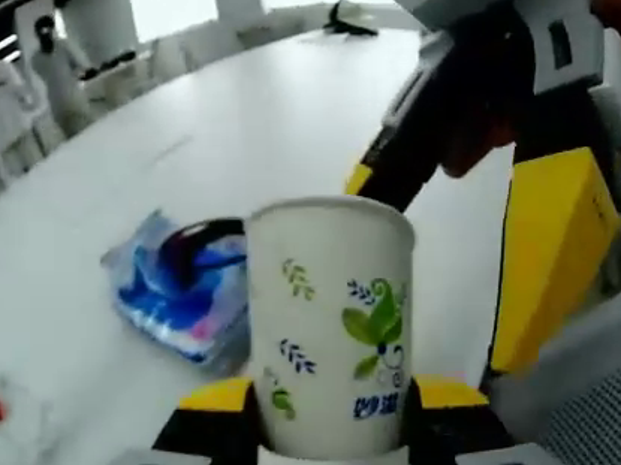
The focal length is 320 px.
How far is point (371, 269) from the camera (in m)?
0.095
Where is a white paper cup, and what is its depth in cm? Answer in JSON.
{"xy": [331, 325], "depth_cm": 8.6}
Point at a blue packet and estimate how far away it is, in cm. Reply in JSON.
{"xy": [181, 295], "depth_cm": 24.7}
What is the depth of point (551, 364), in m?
0.155
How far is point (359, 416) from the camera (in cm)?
8.0
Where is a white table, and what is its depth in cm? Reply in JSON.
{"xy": [264, 108], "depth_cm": 62.1}
